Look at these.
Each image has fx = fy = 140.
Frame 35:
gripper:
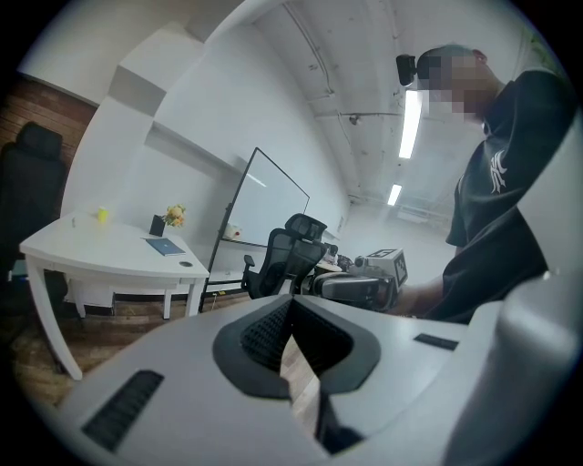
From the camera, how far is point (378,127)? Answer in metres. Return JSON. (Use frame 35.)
{"result_m": 1.90}
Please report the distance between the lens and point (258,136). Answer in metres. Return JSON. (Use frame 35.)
{"result_m": 1.28}
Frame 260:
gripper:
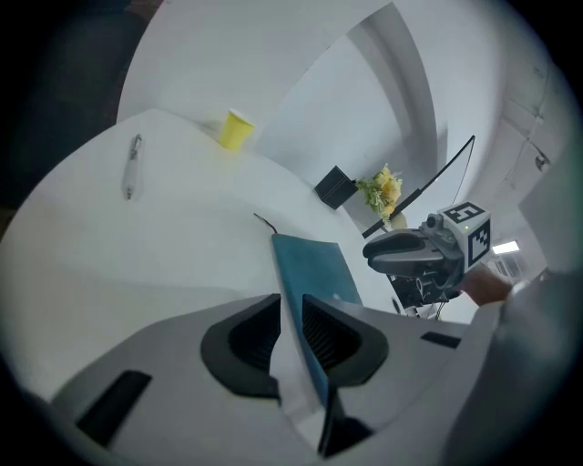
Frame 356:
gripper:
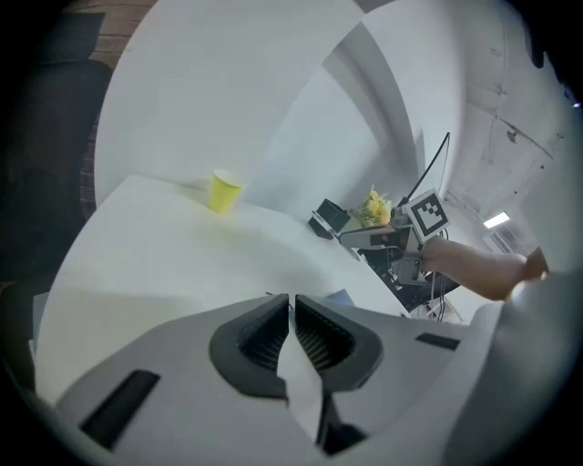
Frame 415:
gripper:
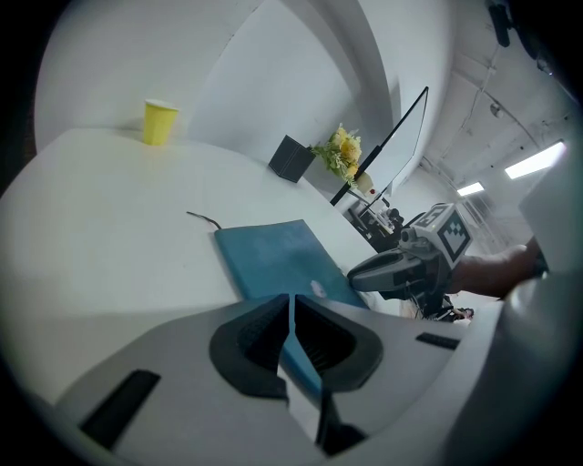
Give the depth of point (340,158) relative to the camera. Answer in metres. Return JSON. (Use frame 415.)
{"result_m": 0.38}
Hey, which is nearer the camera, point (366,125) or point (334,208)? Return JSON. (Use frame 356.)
{"result": "point (334,208)"}
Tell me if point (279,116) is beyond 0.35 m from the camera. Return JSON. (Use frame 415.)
{"result": true}
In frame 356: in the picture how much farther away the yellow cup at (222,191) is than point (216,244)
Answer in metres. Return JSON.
{"result_m": 0.03}
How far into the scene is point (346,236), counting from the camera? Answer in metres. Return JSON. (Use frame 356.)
{"result_m": 0.24}
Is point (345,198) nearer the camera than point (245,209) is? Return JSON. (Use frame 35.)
{"result": false}
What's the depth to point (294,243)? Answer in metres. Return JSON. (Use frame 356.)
{"result_m": 0.36}
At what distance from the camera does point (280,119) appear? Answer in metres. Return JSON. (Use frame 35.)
{"result_m": 1.43}
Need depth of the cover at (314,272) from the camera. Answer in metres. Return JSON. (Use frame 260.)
{"result_m": 0.19}
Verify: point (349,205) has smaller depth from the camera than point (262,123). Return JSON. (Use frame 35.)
{"result": false}
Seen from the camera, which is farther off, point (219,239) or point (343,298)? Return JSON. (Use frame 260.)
{"result": "point (343,298)"}
